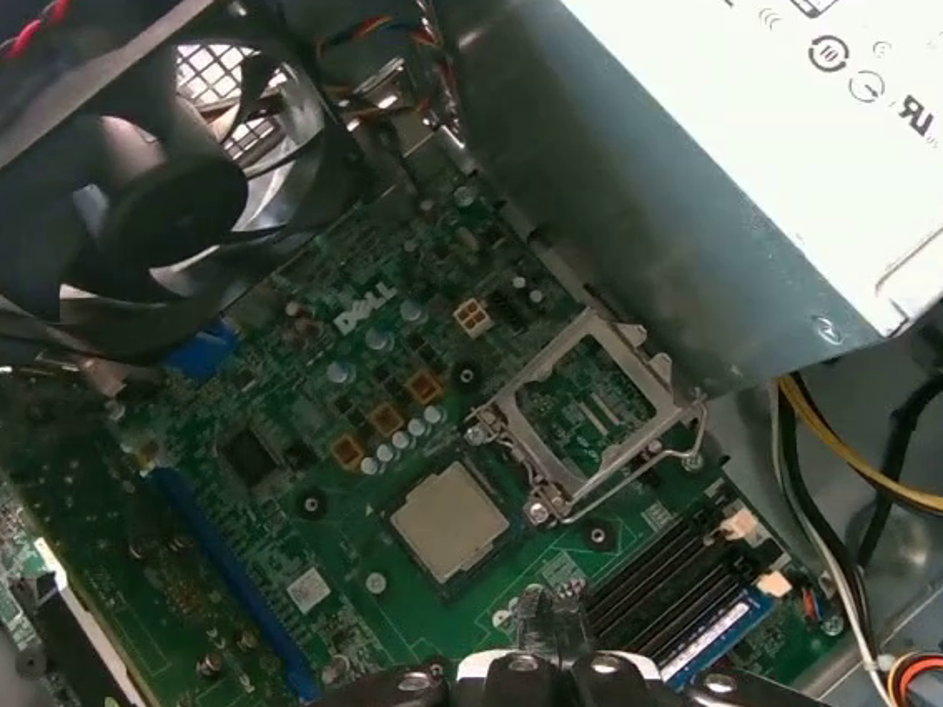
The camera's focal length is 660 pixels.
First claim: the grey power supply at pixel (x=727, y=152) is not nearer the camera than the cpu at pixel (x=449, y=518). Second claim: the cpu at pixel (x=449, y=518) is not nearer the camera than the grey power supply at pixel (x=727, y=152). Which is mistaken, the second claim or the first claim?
the first claim
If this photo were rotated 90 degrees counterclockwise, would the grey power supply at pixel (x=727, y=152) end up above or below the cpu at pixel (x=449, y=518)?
above
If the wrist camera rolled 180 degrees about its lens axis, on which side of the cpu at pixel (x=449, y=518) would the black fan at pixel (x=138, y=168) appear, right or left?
right
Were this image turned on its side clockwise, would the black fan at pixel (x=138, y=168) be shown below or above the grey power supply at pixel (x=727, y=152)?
above
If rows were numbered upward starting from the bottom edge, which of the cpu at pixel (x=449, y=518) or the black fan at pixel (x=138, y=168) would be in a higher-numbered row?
the black fan
